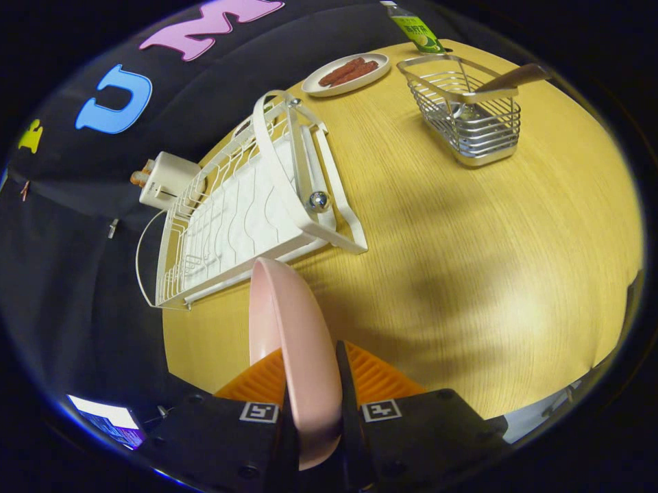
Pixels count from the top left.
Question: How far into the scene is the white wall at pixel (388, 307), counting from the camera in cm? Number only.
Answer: Can't see any white wall

Question: Judging from the image, how far is the surface at (395, 211) from the surface at (454, 153) in cm? Number only.
Answer: 9.2

Question: Can you see the white dish rack?
Answer: Yes

